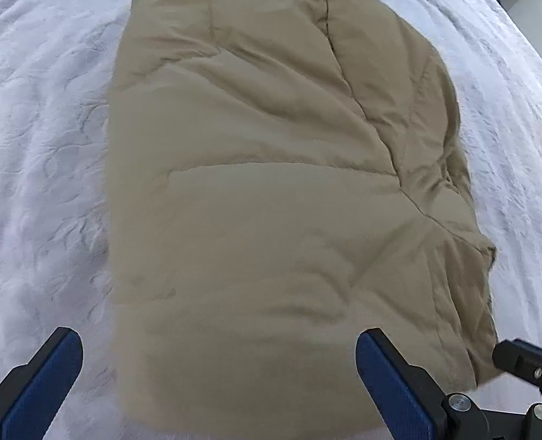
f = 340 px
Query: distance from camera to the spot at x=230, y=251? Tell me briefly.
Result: The spot at x=230, y=251 sits 16.5 cm from the camera.
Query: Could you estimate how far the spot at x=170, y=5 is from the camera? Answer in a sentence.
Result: The camera sees the spot at x=170, y=5 at a depth of 19.4 cm.
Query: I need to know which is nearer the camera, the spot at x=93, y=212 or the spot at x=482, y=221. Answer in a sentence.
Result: Looking at the spot at x=93, y=212 and the spot at x=482, y=221, the camera sits closer to the spot at x=93, y=212.
